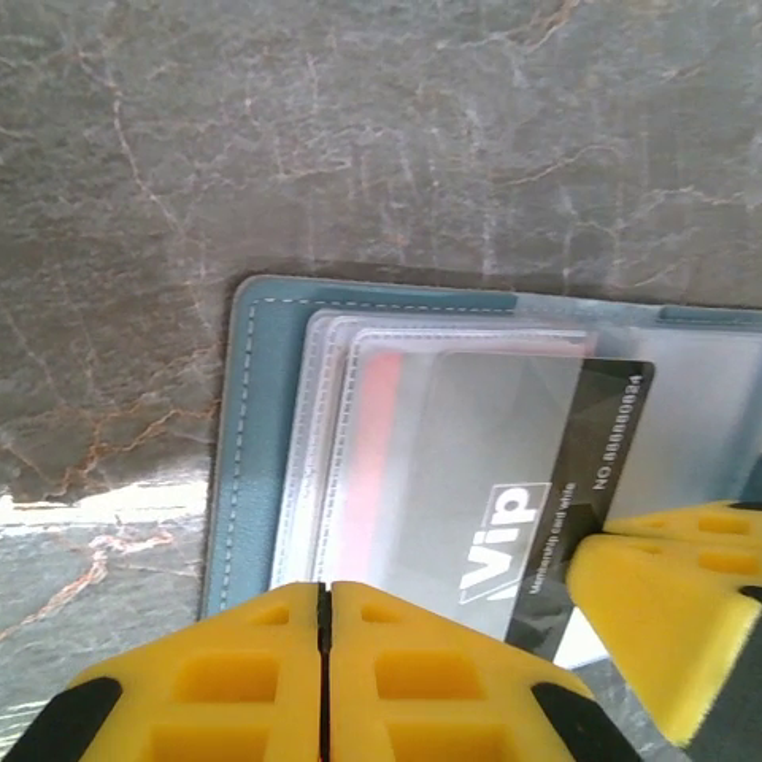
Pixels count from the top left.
- the blue card holder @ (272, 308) offset from the jaw tips along pointing direction: 3.3 cm
- left/right shift for the blue card holder: left 0.9 cm
- Image-frame vertical shift to point the gripper at the blue card holder: up
